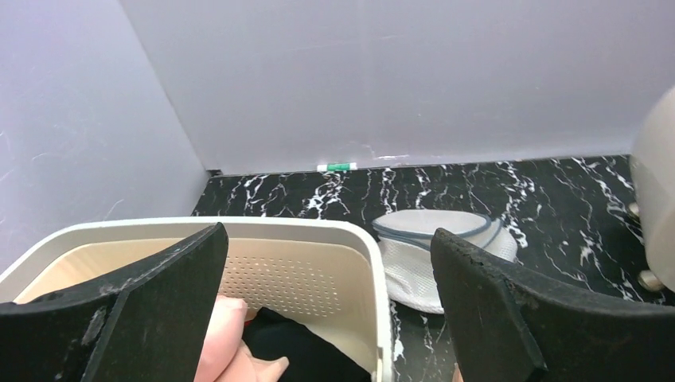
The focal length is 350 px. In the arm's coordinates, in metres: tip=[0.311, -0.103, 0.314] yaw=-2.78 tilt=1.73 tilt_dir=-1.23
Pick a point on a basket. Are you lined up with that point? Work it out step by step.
Basket: at (328, 239)
Where the gripper would land if lowered straight down: below the picture
Offset right in the picture ≈ -0.021 m
Offset up in the picture ≈ 0.113 m
Picture right, in the arm's axes = (cos(yaw), sin(yaw)) = (cos(-2.78), sin(-2.78)) = (-0.935, -0.354)
Picture up, in the arm's axes = (-sin(yaw), cos(yaw)) = (0.354, -0.935)
Move = offset right × picture right + offset up × picture up = -0.021 × (-0.935, -0.354) + 0.113 × (0.354, -0.935) = (0.060, -0.098) m
New position = tip + move = (0.311, -0.103) + (0.060, -0.098) = (0.371, -0.201) m
Distance to move = √(0.060² + (-0.098)²) = 0.115 m
Lined up (within 0.02 m)? 0.115 ≥ 0.02, so no
